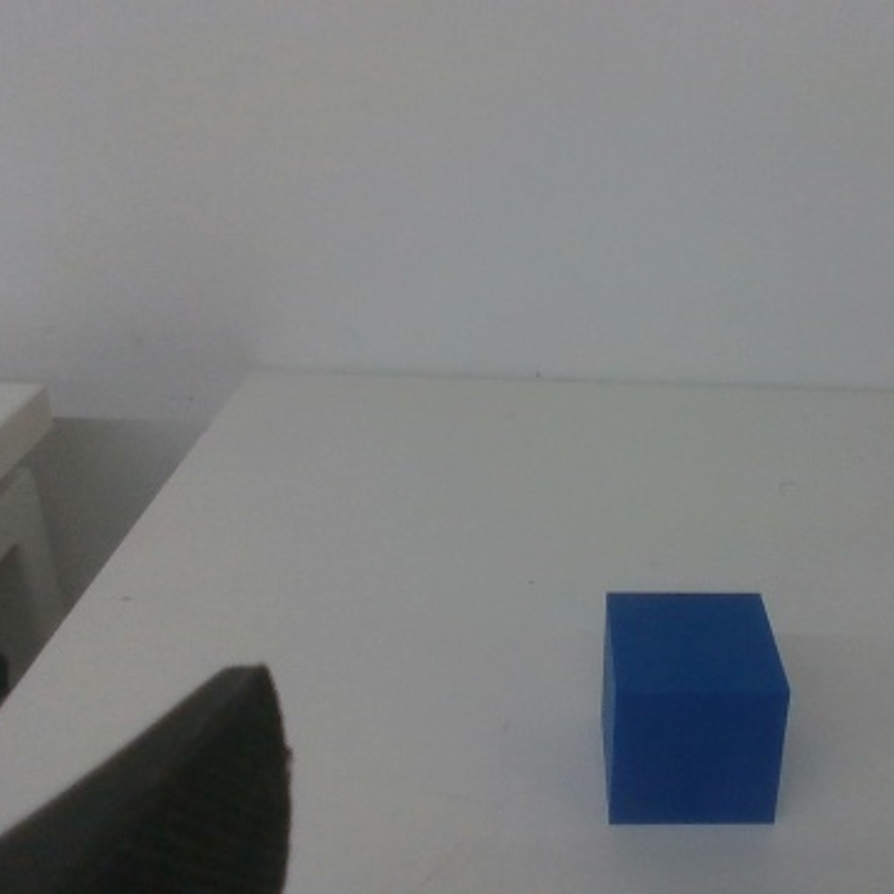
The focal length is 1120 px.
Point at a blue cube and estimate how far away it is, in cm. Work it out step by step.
Position in the image: (696, 684)
Endpoints: (696, 594), (696, 823)
Size in the image = 823 - 594 = 229 px
Actual size ≈ 6.9 cm
Depth = focal length · actual size / size in the image = 1120 · 6.9 / 229 = 33.7 cm
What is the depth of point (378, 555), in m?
0.49
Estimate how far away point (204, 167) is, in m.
0.60
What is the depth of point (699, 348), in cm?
63.9
